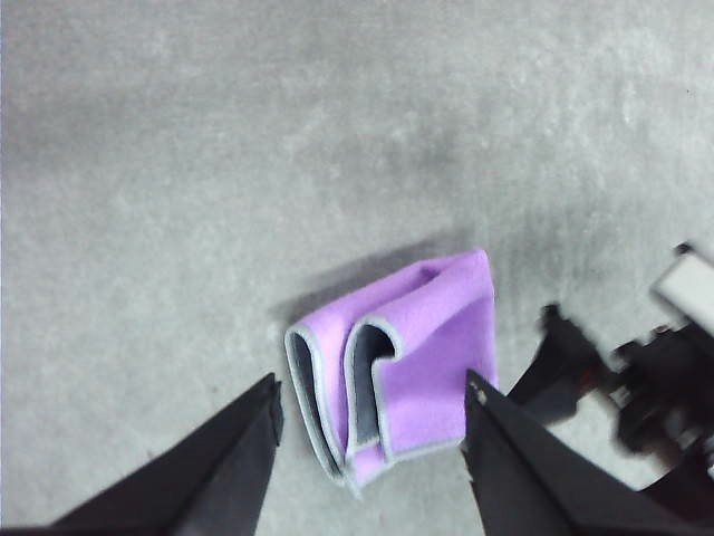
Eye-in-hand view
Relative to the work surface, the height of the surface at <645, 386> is 14 centimetres.
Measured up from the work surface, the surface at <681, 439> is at 16 centimetres.
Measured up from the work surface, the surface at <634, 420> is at 13 centimetres.
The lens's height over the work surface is 27 centimetres.
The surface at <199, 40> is 0 centimetres above the work surface.
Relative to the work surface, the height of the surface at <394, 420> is 2 centimetres.
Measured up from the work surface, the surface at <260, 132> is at 0 centimetres.
